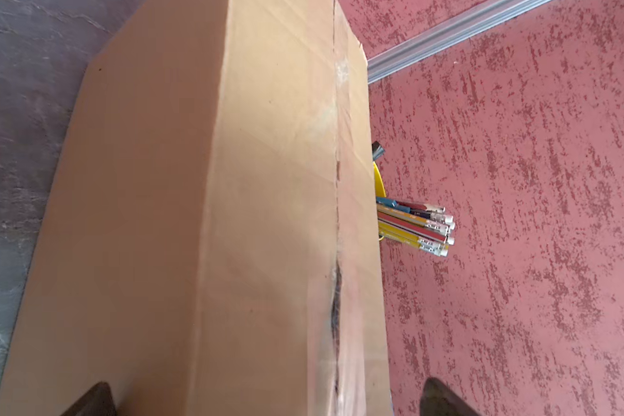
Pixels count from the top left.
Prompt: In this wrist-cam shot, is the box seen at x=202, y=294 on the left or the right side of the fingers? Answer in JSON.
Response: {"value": "left"}

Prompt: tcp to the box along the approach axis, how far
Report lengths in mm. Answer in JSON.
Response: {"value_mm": 8}

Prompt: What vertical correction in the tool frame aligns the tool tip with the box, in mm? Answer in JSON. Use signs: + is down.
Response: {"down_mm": -30}

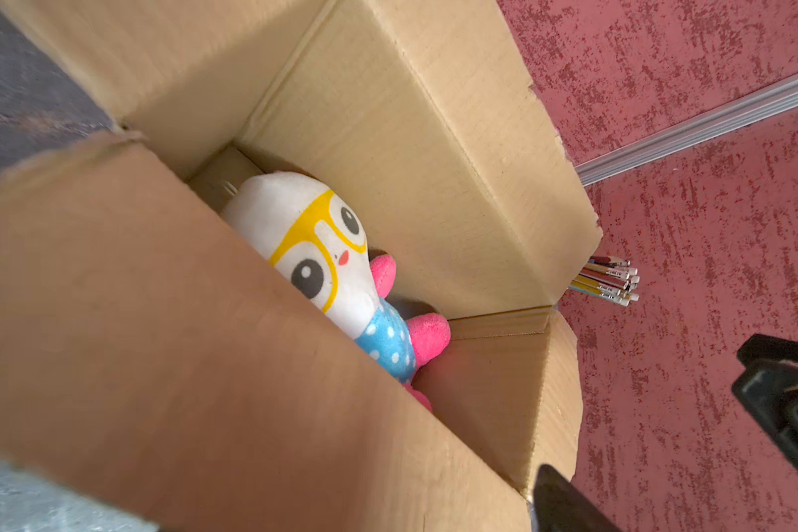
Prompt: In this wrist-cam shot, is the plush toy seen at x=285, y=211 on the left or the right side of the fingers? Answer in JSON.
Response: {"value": "left"}

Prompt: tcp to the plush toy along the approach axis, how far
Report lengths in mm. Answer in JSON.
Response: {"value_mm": 136}

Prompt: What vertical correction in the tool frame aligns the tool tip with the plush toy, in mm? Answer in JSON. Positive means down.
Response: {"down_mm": -40}

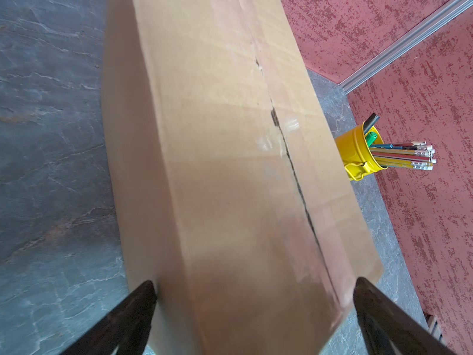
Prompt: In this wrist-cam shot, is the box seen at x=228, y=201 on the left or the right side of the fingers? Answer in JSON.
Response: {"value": "left"}

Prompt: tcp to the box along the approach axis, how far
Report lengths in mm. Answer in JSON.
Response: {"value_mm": 12}

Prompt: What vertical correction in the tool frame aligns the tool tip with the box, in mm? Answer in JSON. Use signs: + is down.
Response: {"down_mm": -40}

